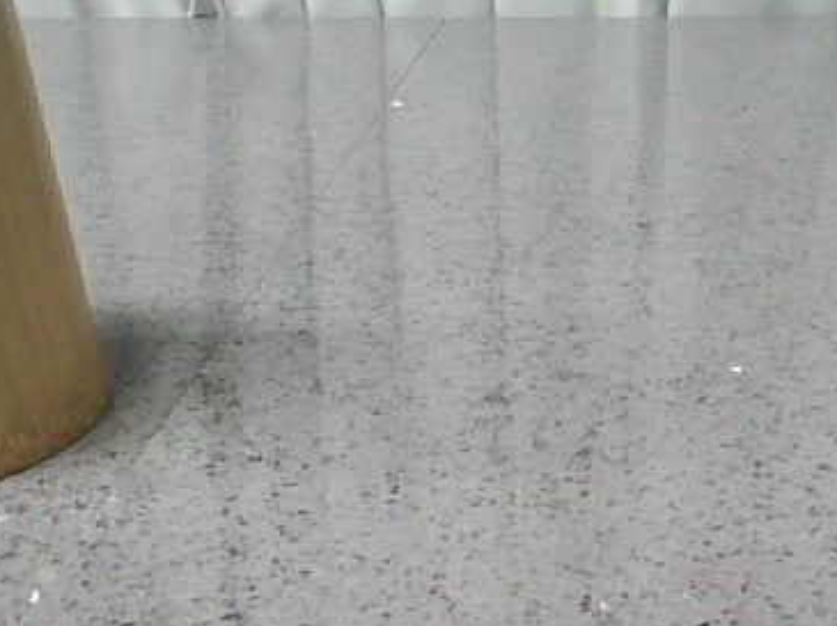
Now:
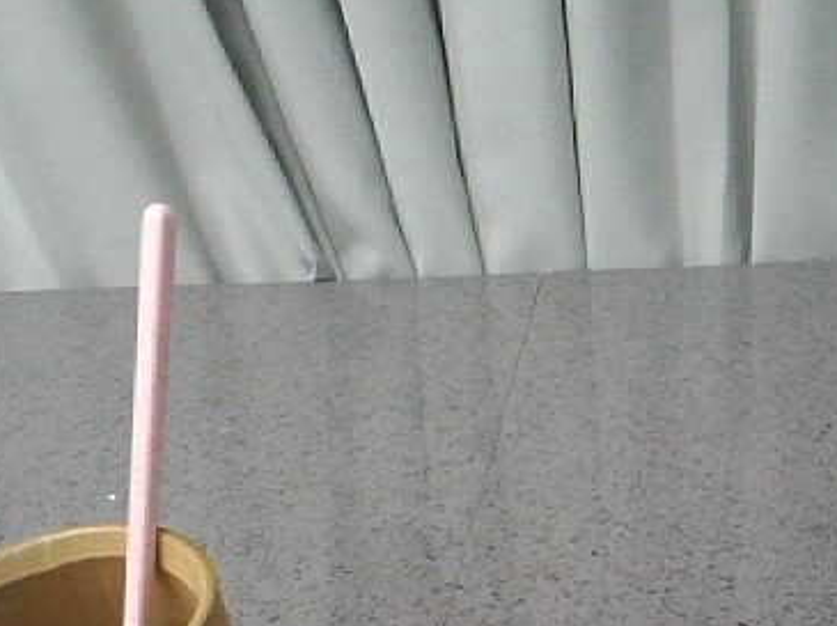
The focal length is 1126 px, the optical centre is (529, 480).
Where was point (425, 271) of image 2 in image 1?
[317, 12]
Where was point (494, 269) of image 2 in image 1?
[392, 12]
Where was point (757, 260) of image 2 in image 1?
[675, 14]
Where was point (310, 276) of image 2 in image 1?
[189, 12]
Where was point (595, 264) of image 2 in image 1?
[502, 11]
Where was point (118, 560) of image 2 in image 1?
out of view
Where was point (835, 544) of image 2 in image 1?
[747, 178]
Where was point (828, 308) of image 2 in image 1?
[748, 44]
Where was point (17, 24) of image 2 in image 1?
out of view
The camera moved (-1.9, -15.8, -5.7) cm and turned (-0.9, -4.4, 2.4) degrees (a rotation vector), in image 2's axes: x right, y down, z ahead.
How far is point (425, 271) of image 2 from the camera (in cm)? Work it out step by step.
In image 1: (317, 12)
Lens distortion: small
With the camera's turn undone = (317, 12) rotated by (0.9, 4.4, -2.4) degrees = (385, 4)
Shift in y = 4 − 271 = -267 px
Pixels from centre = 4 − 480 = -476 px
Depth = (focal length × move down − pixels from centre × move ahead) / shift = (1126 × (-15.8) − (-476) × (-5.7)) / (-267) = (-17790.8 − 2713.2) / (-267) = -20504 / (-267) = 76.8 cm
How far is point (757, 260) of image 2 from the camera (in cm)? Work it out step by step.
In image 1: (675, 14)
Lens distortion: small
With the camera's turn undone = (675, 14) rotated by (0.9, 4.4, -2.4) degrees = (745, -20)
Shift in y = -20 − 260 = -280 px
Pixels from centre = -20 − 480 = -500 px
Depth = (focal length × move down − pixels from centre × move ahead) / shift = (1126 × (-15.8) − (-500) × (-5.7)) / (-280) = (-17790.8 − 2850) / (-280) = -20640.8 / (-280) = 73.7 cm
